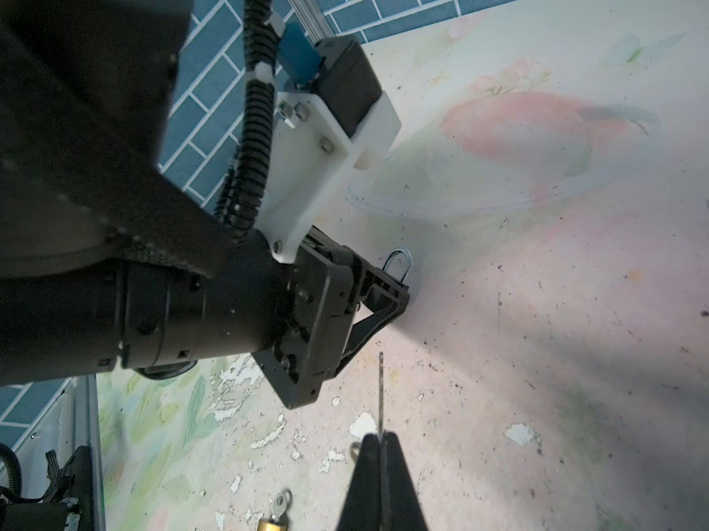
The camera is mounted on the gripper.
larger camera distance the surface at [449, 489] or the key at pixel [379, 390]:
the key at pixel [379, 390]
